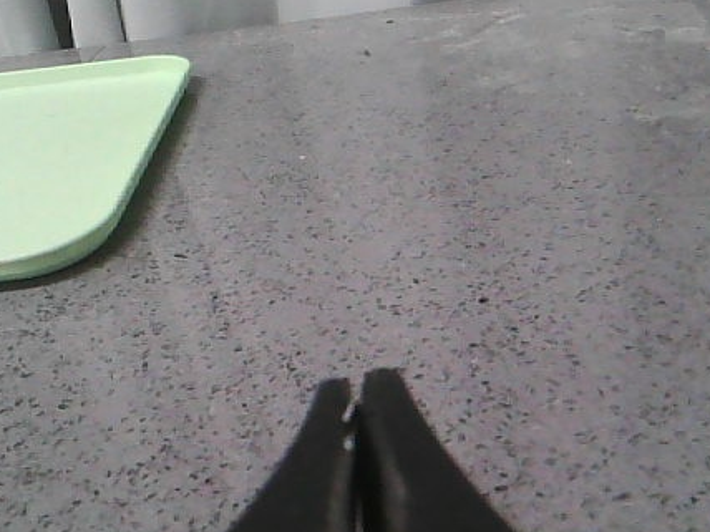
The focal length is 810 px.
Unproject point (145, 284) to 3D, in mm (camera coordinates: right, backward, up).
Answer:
(-79, -311, -7)

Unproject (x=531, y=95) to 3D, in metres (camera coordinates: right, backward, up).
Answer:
(0.094, -0.431, 0.091)

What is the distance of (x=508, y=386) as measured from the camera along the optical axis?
9.34 inches

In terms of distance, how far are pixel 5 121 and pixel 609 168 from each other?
348mm

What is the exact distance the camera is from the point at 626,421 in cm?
22.0

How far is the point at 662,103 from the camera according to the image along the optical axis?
39.9cm

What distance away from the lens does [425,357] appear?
253 millimetres

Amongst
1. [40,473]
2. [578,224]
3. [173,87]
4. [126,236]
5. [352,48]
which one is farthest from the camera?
[352,48]

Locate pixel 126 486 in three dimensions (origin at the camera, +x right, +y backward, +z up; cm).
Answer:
(-6.1, -22.3, -5.8)

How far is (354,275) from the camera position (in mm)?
298

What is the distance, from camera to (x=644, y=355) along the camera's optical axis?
0.793 feet

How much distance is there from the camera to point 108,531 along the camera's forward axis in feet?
0.693

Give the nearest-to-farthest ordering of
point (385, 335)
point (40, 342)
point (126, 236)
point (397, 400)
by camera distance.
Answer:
point (397, 400) < point (385, 335) < point (40, 342) < point (126, 236)

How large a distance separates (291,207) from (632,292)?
5.81 inches

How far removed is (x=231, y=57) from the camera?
1.854 ft

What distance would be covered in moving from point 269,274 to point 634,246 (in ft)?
0.435

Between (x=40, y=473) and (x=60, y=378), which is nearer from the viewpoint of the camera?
(x=40, y=473)

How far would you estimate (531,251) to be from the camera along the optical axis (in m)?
0.297

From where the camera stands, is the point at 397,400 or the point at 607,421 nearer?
the point at 397,400

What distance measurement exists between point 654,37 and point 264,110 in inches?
9.41

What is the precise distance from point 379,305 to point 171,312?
0.244 ft

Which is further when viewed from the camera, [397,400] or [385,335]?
[385,335]

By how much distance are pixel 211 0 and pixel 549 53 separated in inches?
11.33
